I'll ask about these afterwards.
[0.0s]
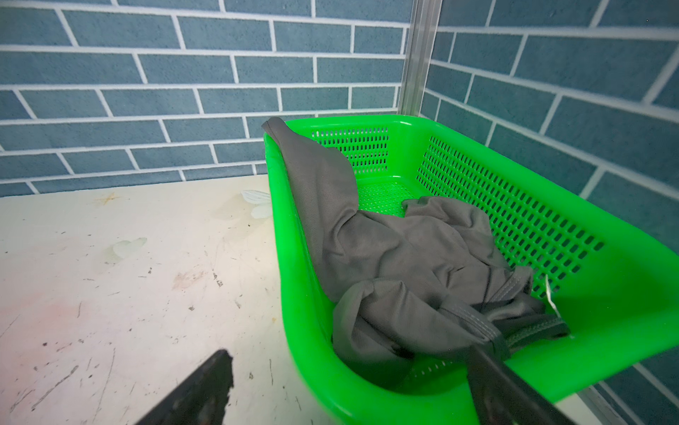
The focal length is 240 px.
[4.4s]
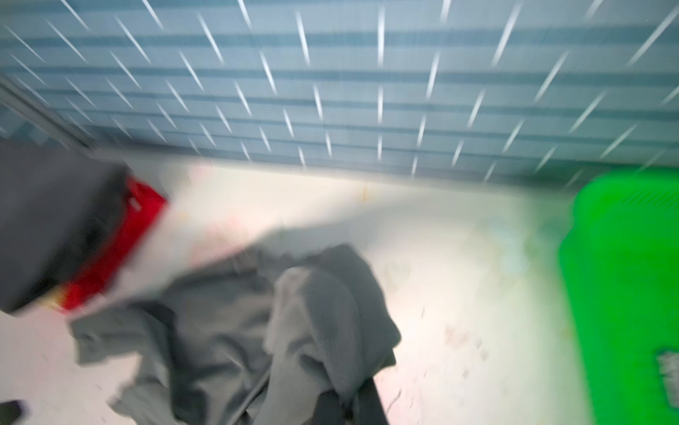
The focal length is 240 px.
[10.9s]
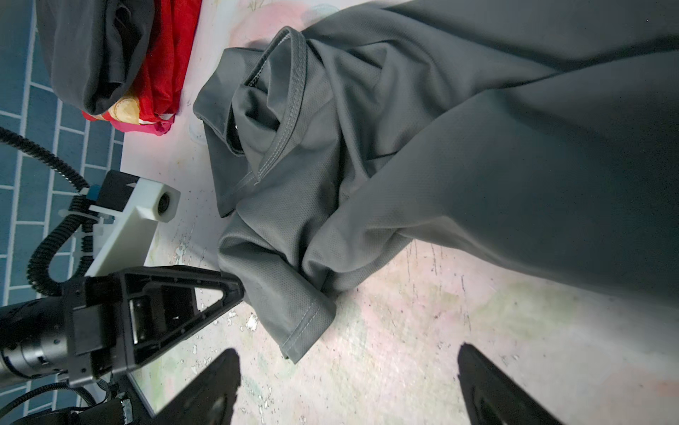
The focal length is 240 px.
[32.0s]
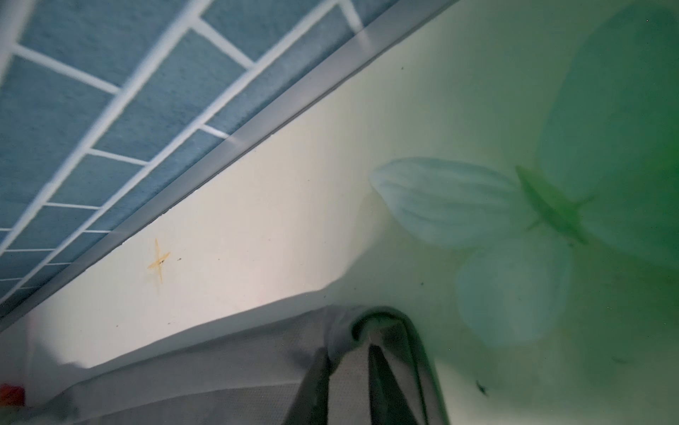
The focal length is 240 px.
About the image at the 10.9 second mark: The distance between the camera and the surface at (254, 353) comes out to 256 mm.
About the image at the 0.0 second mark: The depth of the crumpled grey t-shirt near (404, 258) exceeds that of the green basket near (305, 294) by 114 mm.
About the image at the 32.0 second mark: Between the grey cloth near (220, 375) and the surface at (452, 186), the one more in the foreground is the surface at (452, 186).
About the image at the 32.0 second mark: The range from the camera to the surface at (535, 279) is 85 mm.
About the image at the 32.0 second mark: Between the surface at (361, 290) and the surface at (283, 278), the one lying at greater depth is the surface at (283, 278).
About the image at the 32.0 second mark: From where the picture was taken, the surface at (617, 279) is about 76 mm away.
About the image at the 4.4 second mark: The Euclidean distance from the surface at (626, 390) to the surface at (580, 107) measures 281 mm.
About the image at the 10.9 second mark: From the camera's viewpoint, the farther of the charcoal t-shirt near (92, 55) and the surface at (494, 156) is the charcoal t-shirt near (92, 55).
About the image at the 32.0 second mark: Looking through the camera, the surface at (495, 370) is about 88 mm away.
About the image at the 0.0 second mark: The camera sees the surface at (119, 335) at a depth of 208 mm.
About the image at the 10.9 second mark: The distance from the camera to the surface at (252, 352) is 257 mm.
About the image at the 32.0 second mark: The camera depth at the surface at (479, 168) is 96 mm.
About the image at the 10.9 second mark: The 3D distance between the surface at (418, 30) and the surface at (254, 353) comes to 307 mm.
